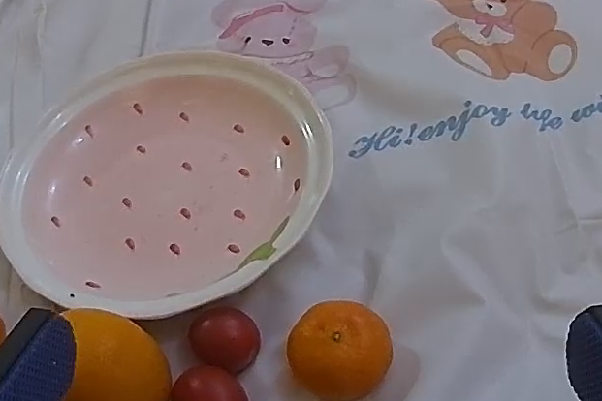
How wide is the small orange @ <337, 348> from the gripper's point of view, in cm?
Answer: 4.4
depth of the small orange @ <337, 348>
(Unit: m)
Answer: 0.236
